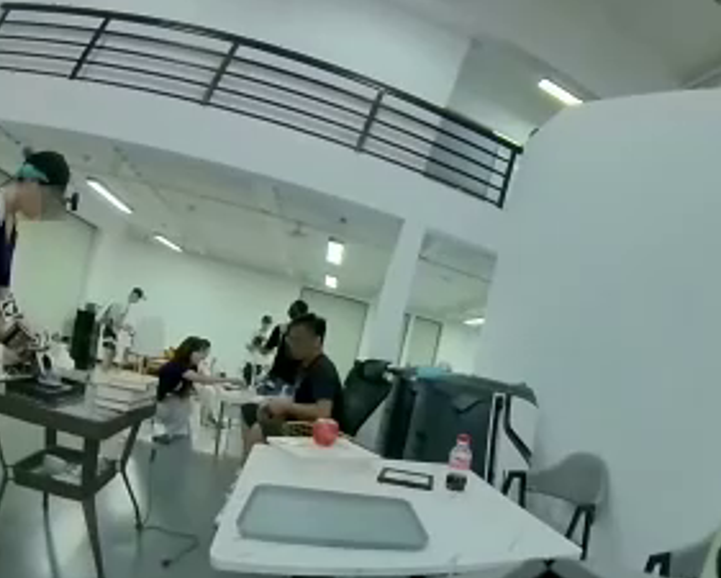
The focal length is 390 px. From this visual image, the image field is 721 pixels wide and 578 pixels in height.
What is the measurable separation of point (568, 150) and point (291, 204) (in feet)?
9.023

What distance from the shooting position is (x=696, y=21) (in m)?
3.242

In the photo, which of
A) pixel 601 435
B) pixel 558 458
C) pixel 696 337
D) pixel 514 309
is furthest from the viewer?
pixel 514 309

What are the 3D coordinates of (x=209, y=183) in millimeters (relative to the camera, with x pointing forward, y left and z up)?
(4305, 1571, 1072)

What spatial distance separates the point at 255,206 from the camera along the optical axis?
4.672 meters

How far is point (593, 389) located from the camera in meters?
1.758

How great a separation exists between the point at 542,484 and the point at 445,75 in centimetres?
420.1

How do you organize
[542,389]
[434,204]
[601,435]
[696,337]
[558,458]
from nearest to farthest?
[696,337]
[601,435]
[558,458]
[542,389]
[434,204]

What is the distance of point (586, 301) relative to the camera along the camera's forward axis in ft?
6.760

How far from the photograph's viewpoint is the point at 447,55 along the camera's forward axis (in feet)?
13.896

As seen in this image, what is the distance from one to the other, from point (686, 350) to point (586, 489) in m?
0.828

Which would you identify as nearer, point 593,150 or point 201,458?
point 593,150

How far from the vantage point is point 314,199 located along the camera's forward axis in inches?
154.29

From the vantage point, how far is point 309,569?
0.534 m

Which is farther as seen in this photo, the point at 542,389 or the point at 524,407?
the point at 542,389

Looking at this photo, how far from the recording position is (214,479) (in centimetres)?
283.1

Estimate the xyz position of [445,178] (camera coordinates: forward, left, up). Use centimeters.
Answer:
(394.3, -79.0, 112.9)

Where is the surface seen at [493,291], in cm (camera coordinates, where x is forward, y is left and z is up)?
(347.8, -119.4, 0.0)

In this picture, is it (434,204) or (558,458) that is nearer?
(558,458)

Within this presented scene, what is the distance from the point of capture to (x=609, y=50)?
394.5cm

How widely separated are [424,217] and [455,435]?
2.301m

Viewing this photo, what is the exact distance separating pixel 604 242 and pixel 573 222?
0.458 m

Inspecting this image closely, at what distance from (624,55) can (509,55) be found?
151.7 cm
